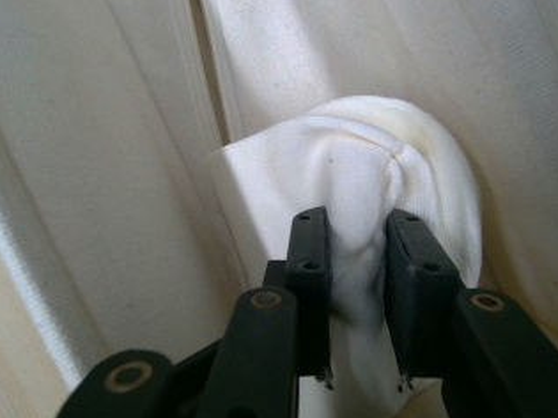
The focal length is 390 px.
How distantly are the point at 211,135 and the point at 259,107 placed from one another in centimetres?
2.2

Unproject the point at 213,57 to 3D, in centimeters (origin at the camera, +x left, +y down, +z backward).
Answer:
(2.5, -6.0, -15.5)

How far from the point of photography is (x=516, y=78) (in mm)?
76

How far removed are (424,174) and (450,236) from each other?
0.056 ft

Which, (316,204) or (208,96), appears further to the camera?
(208,96)

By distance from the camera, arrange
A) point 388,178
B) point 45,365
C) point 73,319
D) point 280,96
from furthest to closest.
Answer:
point 45,365 → point 280,96 → point 388,178 → point 73,319

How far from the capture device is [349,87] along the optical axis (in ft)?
0.487

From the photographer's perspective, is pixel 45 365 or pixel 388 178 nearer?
pixel 388 178

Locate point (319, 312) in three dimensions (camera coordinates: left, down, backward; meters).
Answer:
(-0.008, 0.020, -0.075)

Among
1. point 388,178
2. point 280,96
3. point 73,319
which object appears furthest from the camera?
point 280,96

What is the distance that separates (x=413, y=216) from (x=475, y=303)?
3.1 cm

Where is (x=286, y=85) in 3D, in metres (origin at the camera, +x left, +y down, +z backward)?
(-0.003, -0.048, -0.151)

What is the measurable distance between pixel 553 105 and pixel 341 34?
9.7 centimetres

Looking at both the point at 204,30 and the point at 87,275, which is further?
the point at 204,30

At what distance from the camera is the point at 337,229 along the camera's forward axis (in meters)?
0.095

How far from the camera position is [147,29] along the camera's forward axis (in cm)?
15.9

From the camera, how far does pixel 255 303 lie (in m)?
0.069

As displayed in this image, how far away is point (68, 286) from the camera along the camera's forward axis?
7.4 centimetres

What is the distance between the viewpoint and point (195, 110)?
6.22 inches

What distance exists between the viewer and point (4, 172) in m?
0.073

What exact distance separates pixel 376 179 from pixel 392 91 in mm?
66

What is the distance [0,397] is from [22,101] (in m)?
0.164

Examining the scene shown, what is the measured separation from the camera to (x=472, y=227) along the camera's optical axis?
0.307ft
